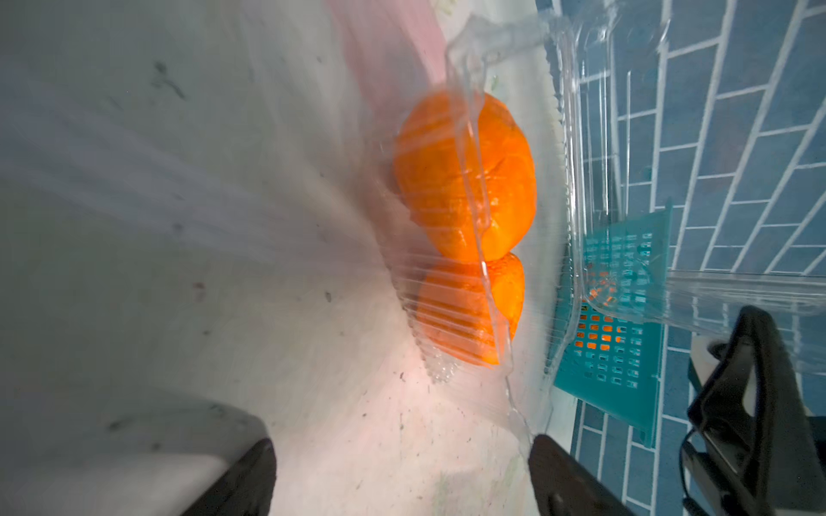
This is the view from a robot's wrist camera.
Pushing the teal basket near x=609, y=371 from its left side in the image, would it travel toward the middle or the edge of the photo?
the edge
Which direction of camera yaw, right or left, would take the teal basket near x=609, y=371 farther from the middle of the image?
left
